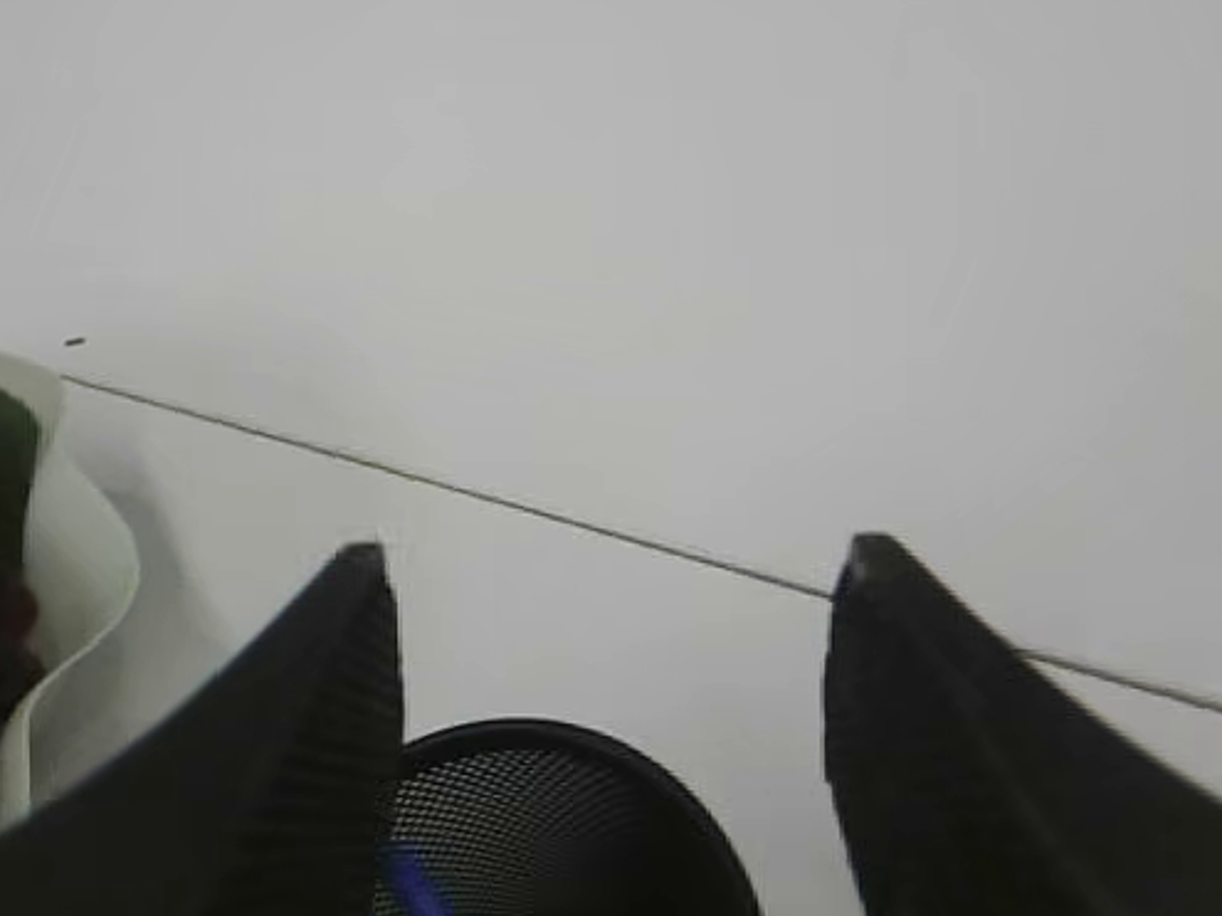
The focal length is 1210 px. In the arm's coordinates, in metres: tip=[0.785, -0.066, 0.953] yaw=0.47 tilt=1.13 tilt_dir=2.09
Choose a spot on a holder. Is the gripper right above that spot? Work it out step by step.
Holder: pixel (564, 845)
Where the gripper would land: (657, 855)
Gap right in the picture ≈ -0.016 m
Gap up in the picture ≈ 0.006 m
Picture right, in the arm's axes = (cos(yaw), sin(yaw)) = (cos(0.47), sin(0.47)) = (0.892, 0.453)
Picture up, in the arm's axes = (-sin(yaw), cos(yaw)) = (-0.453, 0.892)
Move = gap right × picture right + gap up × picture up = -0.016 × (0.892, 0.453) + 0.006 × (-0.453, 0.892) = (-0.017, -0.002) m
Target = tip + move = (0.785, -0.066) + (-0.017, -0.002) = (0.768, -0.068) m
Length of the move = √((-0.017)² + (-0.002)²) = 0.017 m
Lined up (within 0.02 m)? 0.017 < 0.02, so yes
